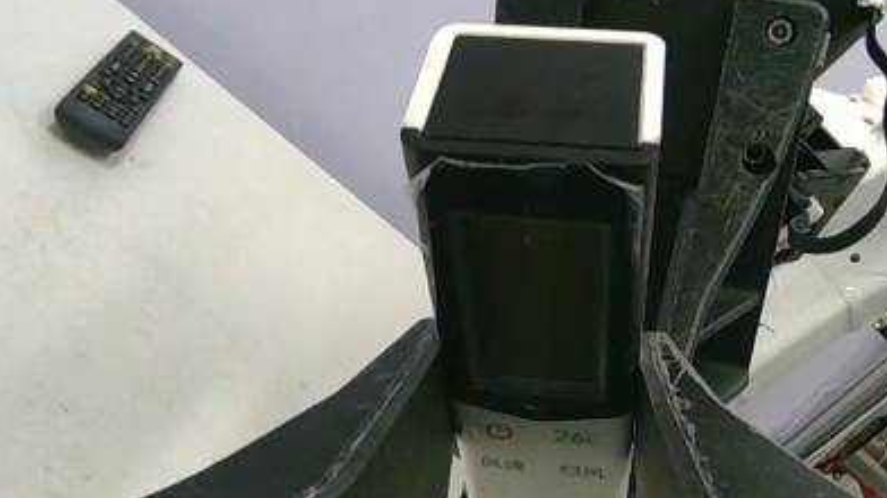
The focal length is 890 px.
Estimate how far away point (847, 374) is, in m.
0.893
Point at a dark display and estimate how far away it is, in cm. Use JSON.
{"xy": [537, 299], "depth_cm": 11.6}
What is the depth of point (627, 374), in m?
0.124
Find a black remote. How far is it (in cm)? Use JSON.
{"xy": [118, 87], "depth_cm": 63.1}
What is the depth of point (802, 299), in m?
0.544
